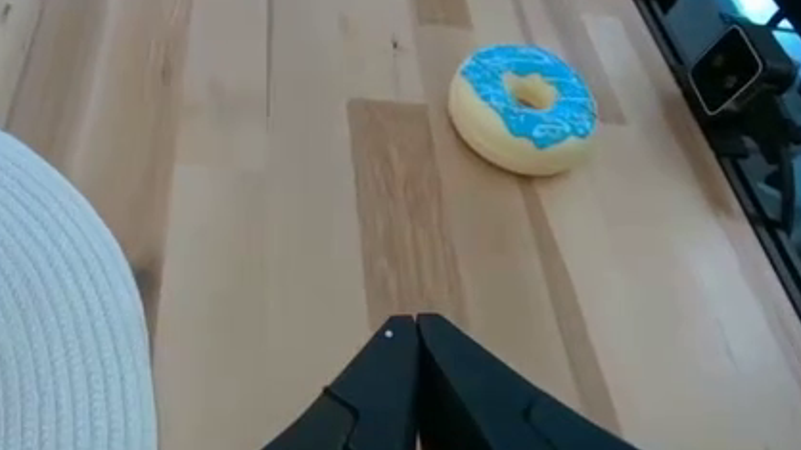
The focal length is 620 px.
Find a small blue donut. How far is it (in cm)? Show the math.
Position in the image: (560, 123)
Edges: (493, 46), (576, 139)
Span in pixels = √((576 − 493)² + (139 − 46)²) = 125 px
Real span ≈ 7.1 cm
Distance = focal length × real span ÷ span in pixels = 620 × 7.1 ÷ 125 = 35.2 cm
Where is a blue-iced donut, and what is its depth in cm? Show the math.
Position in the image: (522, 106)
Edges: (458, 70), (587, 146)
Span in pixels = √((587 − 458)² + (146 − 70)²) = 150 px
Real span ≈ 7.9 cm
Distance = focal length × real span ÷ span in pixels = 620 × 7.9 ÷ 150 = 32.7 cm
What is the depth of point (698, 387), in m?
0.28
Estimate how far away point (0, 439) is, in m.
0.21
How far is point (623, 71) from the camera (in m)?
0.41
